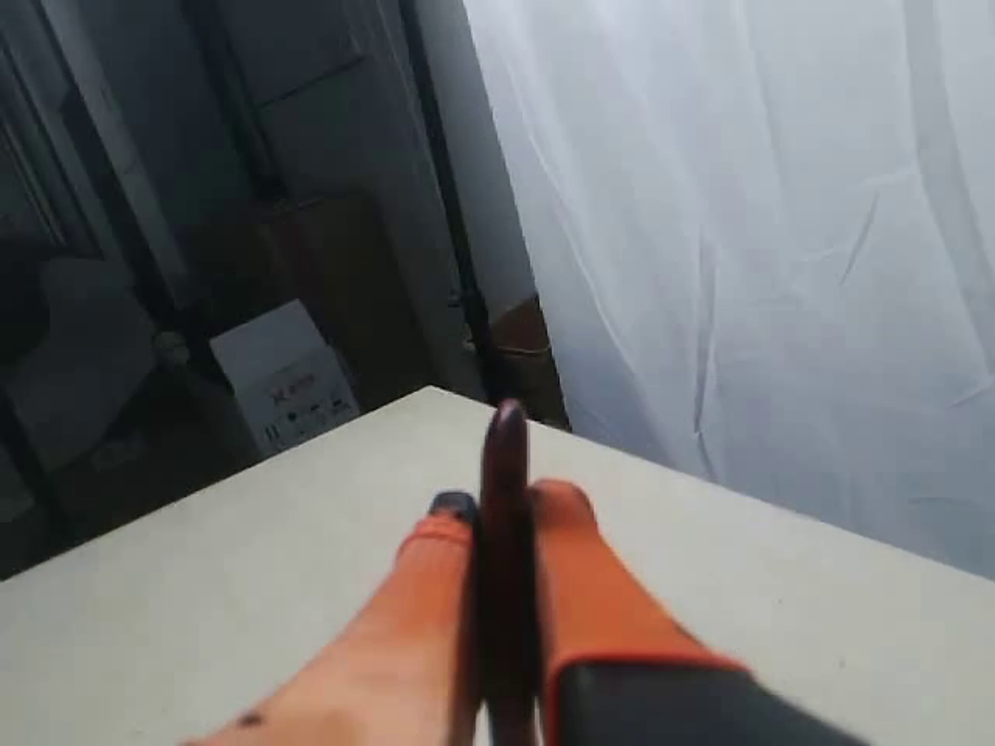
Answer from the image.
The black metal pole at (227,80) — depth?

The black metal pole at (227,80) lies at roughly 213.0 cm from the camera.

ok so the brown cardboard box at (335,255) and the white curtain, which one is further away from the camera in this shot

Between the brown cardboard box at (335,255) and the white curtain, the more distant from the lens is the brown cardboard box.

